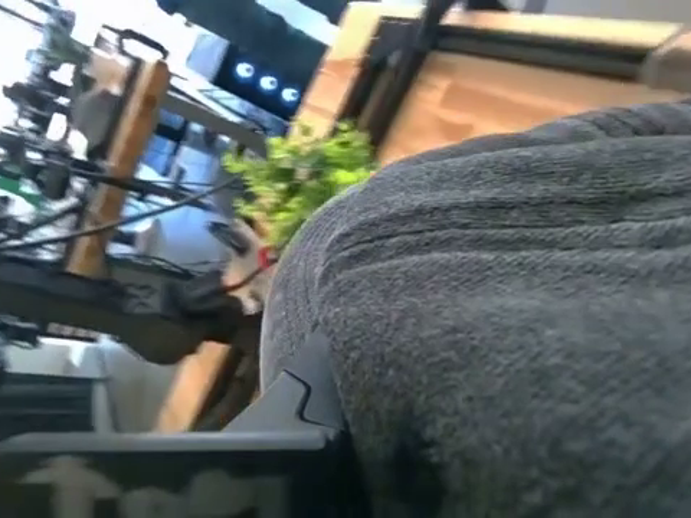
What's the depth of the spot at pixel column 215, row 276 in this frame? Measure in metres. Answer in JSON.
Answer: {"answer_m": 0.505}
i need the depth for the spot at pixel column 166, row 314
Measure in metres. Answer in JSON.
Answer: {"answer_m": 0.455}
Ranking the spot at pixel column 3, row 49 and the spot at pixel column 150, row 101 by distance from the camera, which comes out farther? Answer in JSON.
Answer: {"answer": "spot at pixel column 3, row 49"}
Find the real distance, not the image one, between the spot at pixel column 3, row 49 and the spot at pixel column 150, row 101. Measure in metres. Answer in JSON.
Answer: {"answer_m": 1.896}
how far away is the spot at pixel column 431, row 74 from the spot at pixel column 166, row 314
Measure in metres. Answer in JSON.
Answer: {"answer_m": 0.356}
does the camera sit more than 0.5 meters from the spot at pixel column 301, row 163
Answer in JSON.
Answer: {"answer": false}
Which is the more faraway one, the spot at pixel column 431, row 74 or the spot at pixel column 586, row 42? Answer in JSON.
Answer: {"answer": "spot at pixel column 431, row 74"}
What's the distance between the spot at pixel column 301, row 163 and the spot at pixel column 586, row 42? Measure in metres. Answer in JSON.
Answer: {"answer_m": 0.225}
